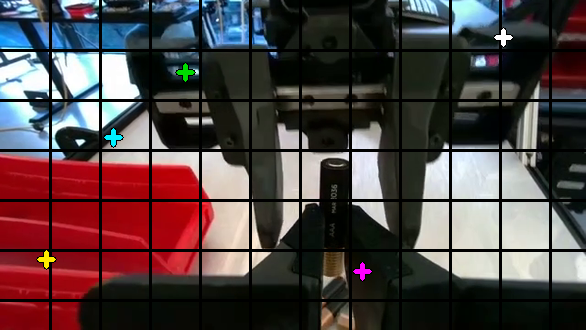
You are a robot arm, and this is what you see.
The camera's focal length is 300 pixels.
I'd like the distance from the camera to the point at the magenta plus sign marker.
7.1 cm.
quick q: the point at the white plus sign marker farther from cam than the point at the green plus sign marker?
No.
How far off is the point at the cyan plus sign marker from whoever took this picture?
55.8 cm.
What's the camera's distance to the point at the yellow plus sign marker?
29.2 cm.
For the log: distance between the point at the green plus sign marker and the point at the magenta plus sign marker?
12.4 cm.
